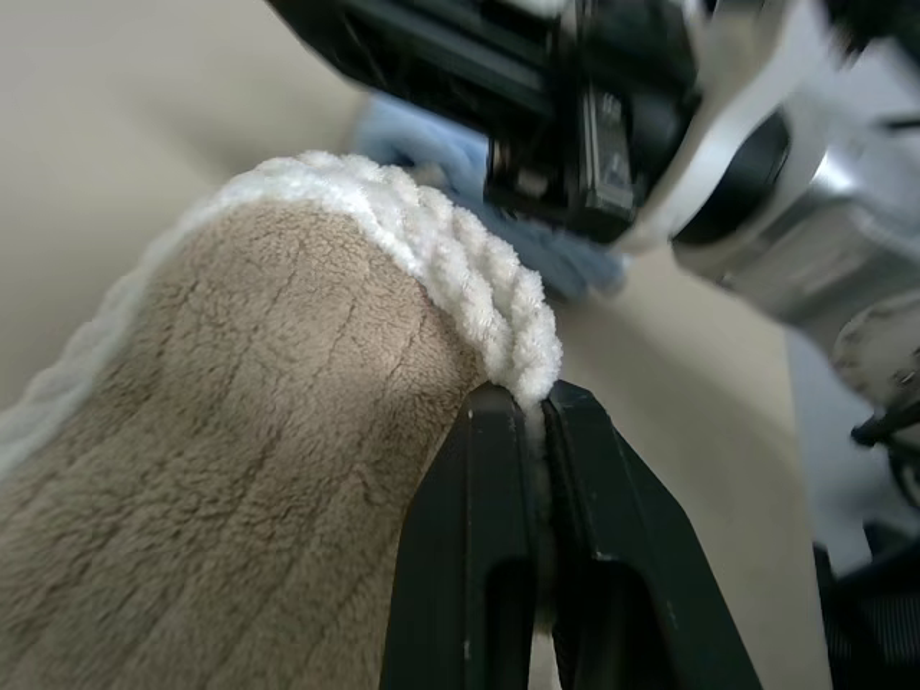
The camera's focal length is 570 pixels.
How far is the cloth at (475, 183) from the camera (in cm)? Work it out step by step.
Real size ~ 15.9 cm
Edges: (368, 108), (618, 284)
Apparent size = sqrt((618 - 368)**2 + (284 - 108)**2) = 306 px
Distance from the camera = focal length * real size / apparent size = 570 * 15.9 / 306 = 29.6 cm
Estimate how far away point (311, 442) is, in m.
0.091
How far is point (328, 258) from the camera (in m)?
0.103
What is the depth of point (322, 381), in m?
0.096
